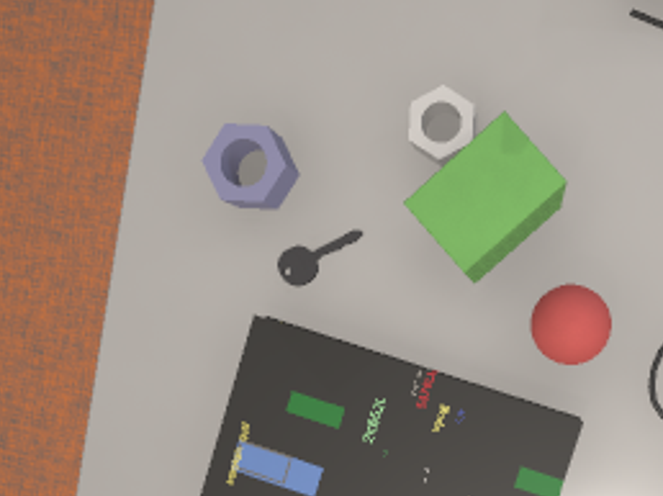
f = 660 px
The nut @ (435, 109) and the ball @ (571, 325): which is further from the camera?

the nut

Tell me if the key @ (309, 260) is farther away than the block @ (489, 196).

yes

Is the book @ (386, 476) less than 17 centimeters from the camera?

no

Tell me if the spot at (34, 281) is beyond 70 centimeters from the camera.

yes

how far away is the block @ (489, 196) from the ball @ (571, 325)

70 millimeters

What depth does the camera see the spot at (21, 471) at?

1298 millimeters

